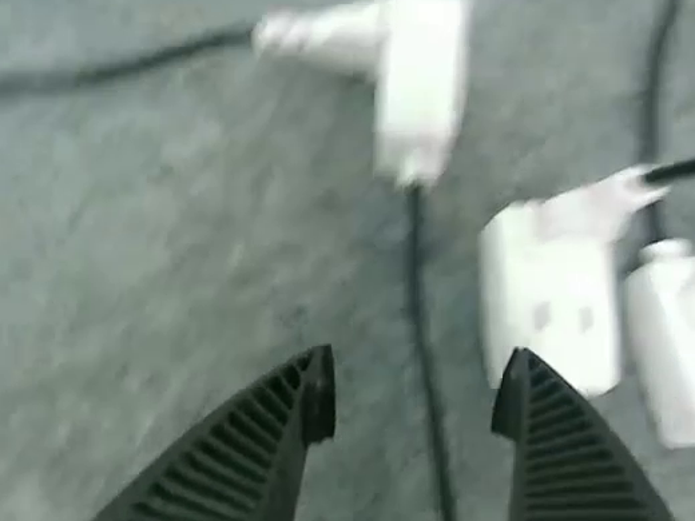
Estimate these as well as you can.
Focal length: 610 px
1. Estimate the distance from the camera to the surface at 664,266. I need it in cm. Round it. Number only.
16
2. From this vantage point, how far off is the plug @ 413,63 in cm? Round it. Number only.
15
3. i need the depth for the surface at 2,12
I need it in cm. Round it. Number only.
18
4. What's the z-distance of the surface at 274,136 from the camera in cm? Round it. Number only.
17
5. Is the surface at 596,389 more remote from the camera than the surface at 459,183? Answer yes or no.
No
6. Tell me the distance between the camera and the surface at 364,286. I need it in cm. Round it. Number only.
16
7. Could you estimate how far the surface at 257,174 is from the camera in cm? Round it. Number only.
17
